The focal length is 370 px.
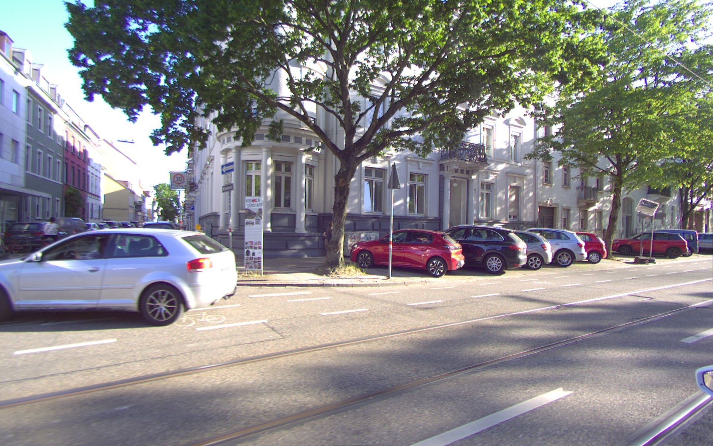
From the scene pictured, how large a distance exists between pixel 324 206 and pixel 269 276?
804 cm

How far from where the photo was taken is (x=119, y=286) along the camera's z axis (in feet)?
17.8

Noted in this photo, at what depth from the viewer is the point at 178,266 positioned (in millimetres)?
5534

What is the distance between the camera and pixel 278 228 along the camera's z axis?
15295mm

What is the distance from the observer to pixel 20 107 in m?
26.1

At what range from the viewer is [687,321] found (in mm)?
6030

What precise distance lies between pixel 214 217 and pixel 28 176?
20082 mm

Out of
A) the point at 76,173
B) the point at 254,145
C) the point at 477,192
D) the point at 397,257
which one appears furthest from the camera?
the point at 76,173

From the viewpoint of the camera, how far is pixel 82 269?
17.7 feet

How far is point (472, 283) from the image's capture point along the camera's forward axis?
389 inches

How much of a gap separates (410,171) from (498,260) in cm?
1046

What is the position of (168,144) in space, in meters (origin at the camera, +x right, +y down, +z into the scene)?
(-5.75, -2.36, 11.04)

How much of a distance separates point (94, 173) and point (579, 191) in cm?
5705

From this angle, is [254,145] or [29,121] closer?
[254,145]

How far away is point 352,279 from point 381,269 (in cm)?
212

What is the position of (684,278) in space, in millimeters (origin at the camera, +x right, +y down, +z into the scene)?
(10255, 1603, 11522)

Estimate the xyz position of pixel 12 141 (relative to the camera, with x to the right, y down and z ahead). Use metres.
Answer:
(-24.08, -5.63, 25.37)

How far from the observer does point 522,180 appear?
2472 cm

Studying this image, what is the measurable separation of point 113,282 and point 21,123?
1189 inches

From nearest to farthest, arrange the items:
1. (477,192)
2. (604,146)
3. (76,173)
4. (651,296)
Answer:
(651,296) → (604,146) → (477,192) → (76,173)

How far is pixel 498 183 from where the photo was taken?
23.3m

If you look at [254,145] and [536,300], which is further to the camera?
[254,145]

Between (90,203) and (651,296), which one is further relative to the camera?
(90,203)
